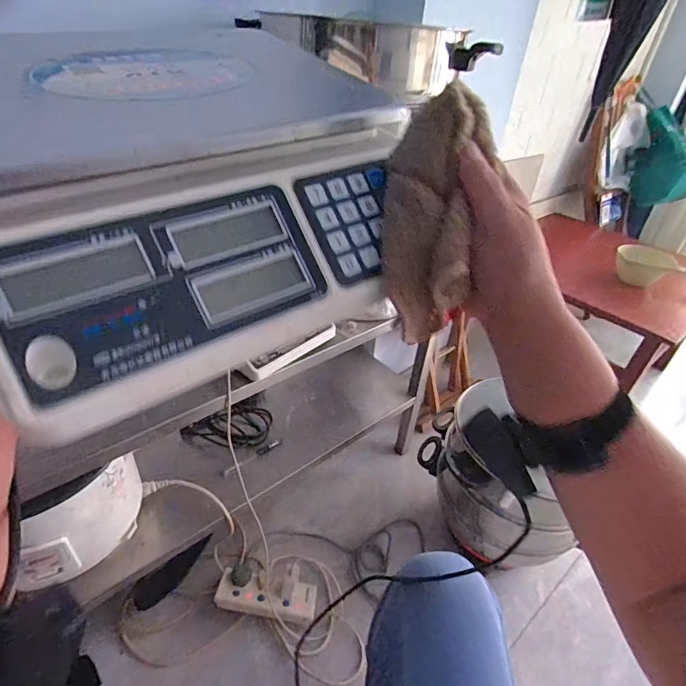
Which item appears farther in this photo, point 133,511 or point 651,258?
point 651,258

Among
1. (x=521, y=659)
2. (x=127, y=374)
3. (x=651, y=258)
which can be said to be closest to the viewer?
(x=127, y=374)

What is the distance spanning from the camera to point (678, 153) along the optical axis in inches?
69.00

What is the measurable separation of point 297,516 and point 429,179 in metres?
0.950

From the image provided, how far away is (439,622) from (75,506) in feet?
1.730

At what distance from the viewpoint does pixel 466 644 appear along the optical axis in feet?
1.703

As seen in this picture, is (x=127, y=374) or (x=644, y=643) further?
(x=644, y=643)

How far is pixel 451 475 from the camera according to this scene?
93.5 cm

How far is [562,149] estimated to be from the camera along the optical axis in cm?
167.1

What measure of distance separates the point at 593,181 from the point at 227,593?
1951 millimetres

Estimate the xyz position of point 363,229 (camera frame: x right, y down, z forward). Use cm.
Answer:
(1.4, -7.8, 30.4)

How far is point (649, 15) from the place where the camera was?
0.976 metres

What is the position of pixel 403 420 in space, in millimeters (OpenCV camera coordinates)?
(176, 224, 1276)

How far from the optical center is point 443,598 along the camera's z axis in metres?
0.547

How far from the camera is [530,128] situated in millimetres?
1495

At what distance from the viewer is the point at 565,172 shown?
174.3 cm

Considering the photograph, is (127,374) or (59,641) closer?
(127,374)

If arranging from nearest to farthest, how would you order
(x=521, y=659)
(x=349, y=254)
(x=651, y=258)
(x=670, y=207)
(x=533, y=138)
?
(x=349, y=254), (x=521, y=659), (x=651, y=258), (x=533, y=138), (x=670, y=207)

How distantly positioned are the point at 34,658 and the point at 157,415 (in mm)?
521

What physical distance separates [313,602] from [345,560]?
0.121 metres

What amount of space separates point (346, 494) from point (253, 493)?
0.332m

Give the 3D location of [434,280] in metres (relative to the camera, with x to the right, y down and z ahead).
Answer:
(0.059, -0.040, 0.284)

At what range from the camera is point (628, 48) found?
41.18 inches
